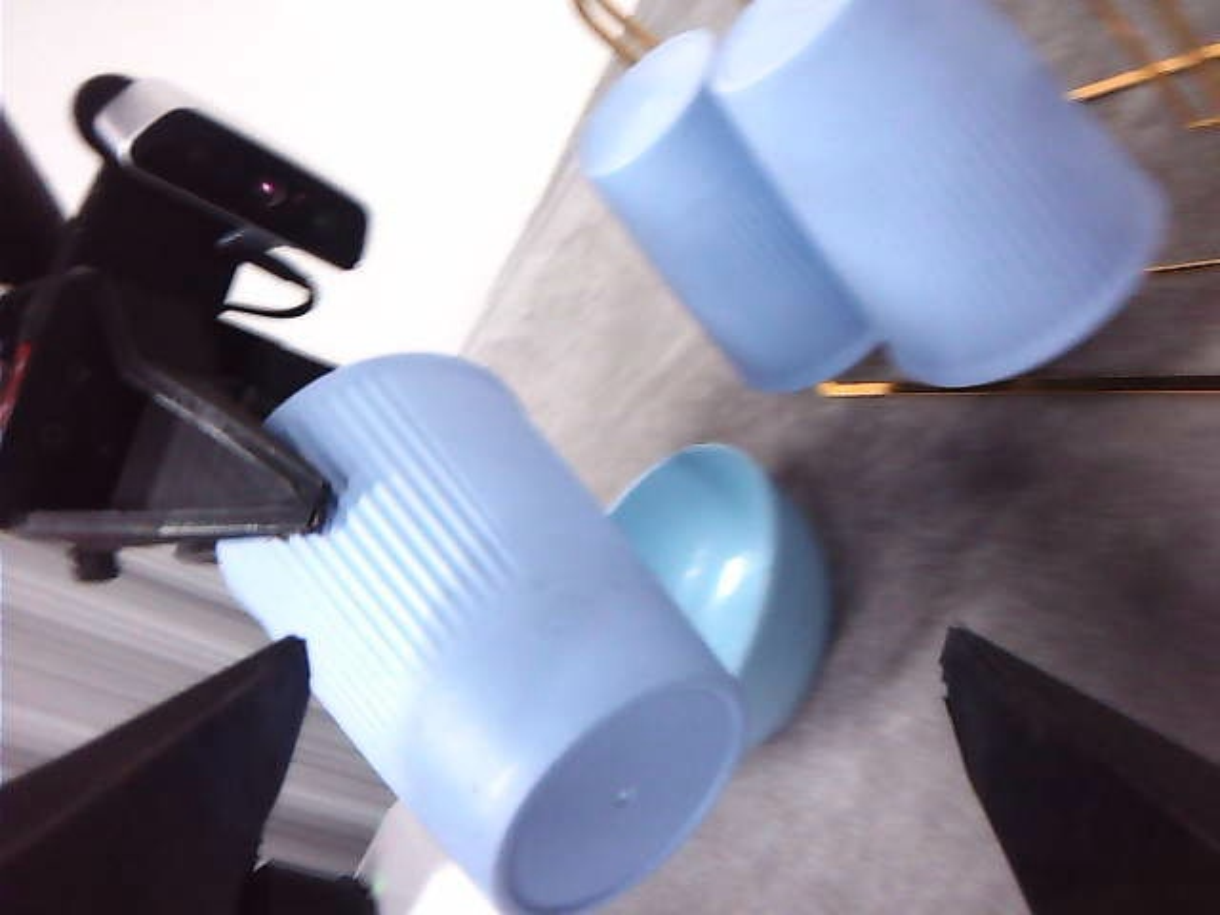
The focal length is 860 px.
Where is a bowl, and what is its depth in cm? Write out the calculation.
Pixel: (734, 572)
Edges: (672, 455), (808, 689)
Size in the image = √((808 − 672)² + (689 − 455)²) = 271 px
True size ≈ 10.1 cm
Depth = focal length × true size ÷ size in the image = 860 × 10.1 ÷ 271 = 32.1 cm
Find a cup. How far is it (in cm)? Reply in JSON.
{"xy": [477, 609], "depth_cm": 16.8}
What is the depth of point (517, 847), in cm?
15.5
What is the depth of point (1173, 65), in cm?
29.3
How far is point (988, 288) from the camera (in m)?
0.224
